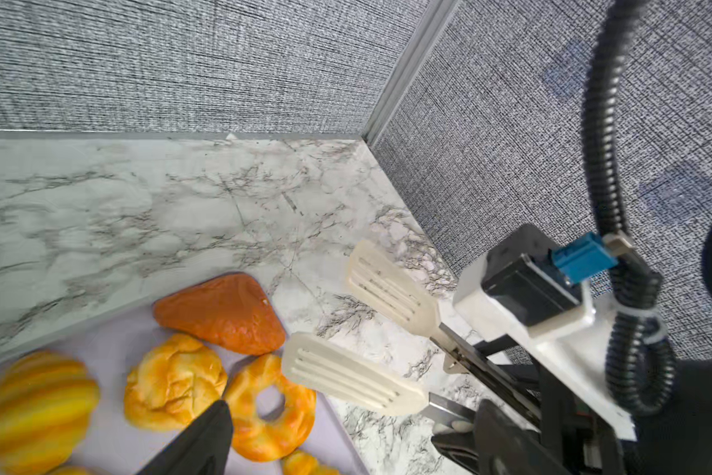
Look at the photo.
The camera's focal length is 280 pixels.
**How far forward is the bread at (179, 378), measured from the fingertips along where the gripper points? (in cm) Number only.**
13.2

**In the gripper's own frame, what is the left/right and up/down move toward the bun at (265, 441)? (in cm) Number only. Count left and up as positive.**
8.9, -20.8

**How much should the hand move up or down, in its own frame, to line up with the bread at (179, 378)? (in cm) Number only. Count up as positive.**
-13.3

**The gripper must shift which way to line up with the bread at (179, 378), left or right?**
left

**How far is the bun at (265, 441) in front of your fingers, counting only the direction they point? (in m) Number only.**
0.120

